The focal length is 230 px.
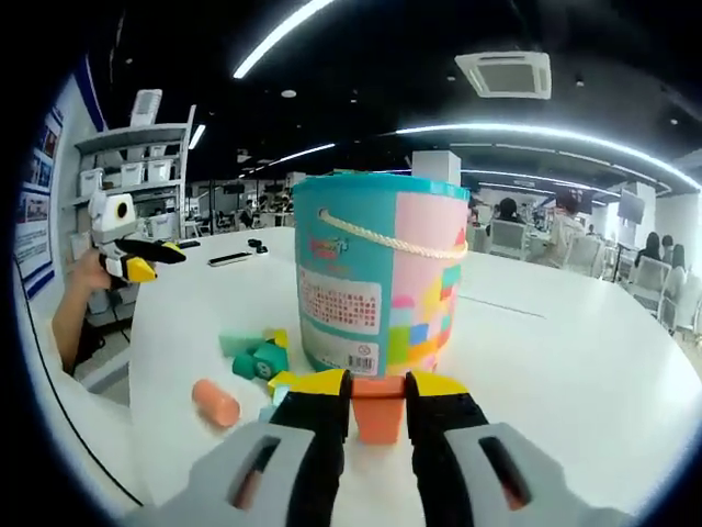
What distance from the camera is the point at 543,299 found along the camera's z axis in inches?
17.70

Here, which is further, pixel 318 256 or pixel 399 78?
pixel 399 78

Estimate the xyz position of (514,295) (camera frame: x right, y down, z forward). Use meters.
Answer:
(0.352, 0.067, 0.474)

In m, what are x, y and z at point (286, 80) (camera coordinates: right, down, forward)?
(-1.119, -2.540, 2.189)

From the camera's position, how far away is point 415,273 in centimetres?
18.6

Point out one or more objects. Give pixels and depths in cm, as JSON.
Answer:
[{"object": "orange block", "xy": [378, 412], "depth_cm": 10.5}, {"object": "peach cylinder", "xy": [216, 401], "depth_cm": 13.7}, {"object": "bucket", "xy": [378, 275], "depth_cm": 18.4}]

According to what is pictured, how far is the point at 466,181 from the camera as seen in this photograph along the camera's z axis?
229.77 inches

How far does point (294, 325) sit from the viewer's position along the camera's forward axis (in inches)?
13.21

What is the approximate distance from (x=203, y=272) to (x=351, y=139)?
196.34 inches

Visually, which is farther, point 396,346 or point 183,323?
point 183,323

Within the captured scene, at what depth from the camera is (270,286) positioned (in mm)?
493

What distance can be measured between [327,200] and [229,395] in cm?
19.2

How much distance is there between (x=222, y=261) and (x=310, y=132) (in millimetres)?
4572

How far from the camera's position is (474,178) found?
5.692 metres

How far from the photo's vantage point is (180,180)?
1.441 metres

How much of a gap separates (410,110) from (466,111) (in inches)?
36.36

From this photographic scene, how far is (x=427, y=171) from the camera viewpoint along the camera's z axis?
550.2cm

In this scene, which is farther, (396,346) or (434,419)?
(396,346)
